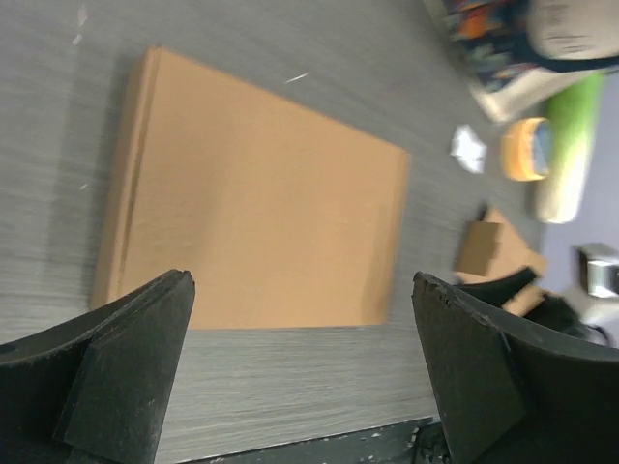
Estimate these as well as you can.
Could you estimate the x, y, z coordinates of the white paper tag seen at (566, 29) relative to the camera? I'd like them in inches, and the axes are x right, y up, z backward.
(10.3, 8.2, -15.1)
